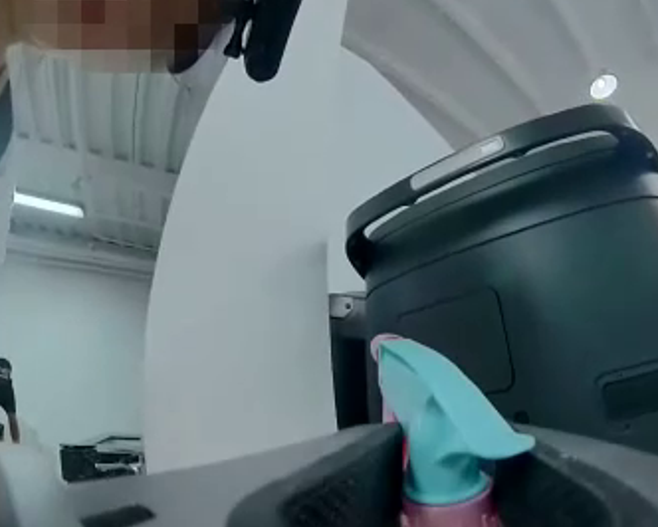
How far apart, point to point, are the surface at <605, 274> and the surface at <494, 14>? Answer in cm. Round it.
491 centimetres.
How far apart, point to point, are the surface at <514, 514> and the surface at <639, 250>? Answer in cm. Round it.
31 centimetres.
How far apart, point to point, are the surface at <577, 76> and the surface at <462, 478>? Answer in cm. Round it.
594 centimetres.
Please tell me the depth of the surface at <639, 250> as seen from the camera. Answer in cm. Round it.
20 centimetres.
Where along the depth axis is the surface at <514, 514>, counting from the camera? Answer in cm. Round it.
7 centimetres.
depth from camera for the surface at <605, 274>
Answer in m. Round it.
0.22 metres.
